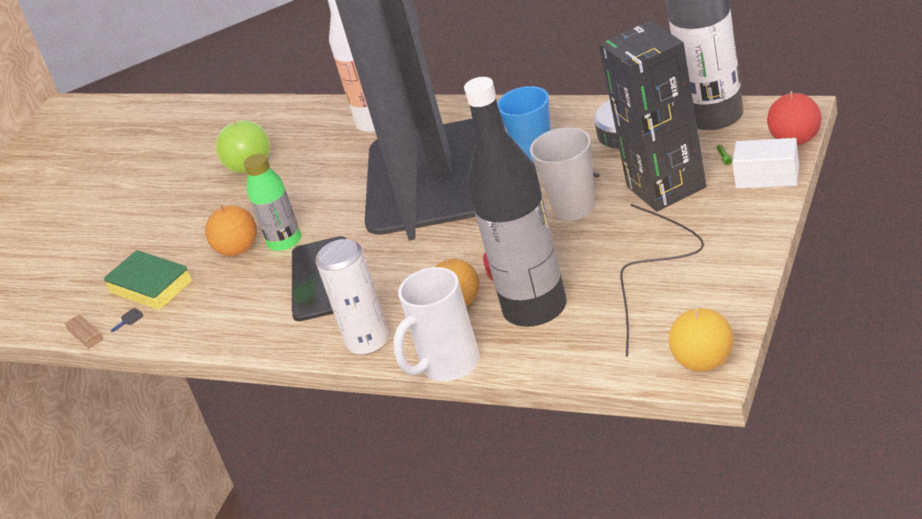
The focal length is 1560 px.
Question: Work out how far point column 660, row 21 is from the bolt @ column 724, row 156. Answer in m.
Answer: 2.21 m

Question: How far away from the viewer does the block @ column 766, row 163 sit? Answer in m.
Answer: 1.85 m

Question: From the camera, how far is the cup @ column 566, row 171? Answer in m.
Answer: 1.85 m

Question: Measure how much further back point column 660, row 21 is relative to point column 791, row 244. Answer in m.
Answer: 2.28 m

